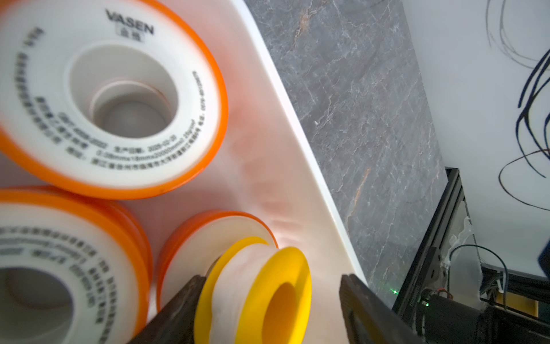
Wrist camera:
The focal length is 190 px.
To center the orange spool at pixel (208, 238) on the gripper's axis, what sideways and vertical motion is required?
Left by 0.033 m and up by 0.016 m.

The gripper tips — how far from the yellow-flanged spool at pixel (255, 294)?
0.025 m.

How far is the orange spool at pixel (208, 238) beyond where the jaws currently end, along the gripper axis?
0.011 m.

